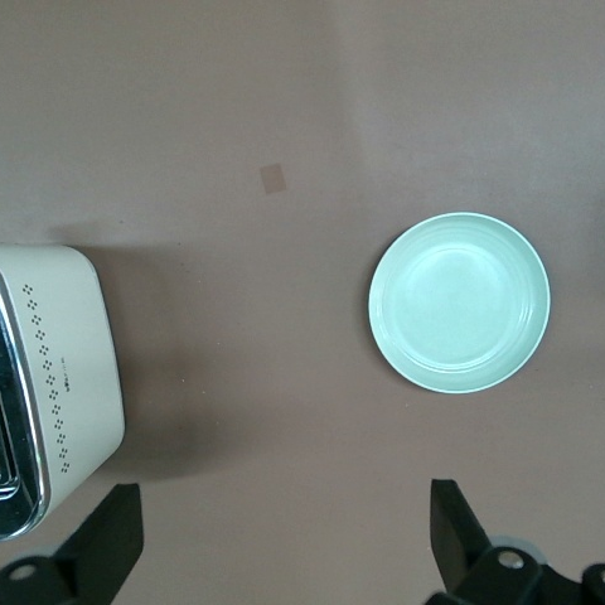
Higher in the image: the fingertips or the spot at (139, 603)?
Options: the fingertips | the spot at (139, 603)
the fingertips

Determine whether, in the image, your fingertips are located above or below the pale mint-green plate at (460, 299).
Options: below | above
below

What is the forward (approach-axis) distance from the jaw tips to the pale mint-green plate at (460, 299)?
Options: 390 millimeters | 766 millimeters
390 millimeters

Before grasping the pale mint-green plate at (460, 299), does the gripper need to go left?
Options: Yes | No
No

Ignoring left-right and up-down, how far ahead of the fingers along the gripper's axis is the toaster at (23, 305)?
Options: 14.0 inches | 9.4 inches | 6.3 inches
9.4 inches

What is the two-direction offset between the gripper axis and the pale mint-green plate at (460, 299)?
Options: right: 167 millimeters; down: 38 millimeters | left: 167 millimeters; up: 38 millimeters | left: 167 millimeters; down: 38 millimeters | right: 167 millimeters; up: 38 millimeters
right: 167 millimeters; up: 38 millimeters

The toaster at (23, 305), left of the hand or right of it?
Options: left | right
left

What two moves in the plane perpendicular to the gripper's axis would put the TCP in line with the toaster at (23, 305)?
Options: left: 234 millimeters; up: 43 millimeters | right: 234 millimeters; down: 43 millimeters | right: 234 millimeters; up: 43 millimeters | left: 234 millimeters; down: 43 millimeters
left: 234 millimeters; up: 43 millimeters

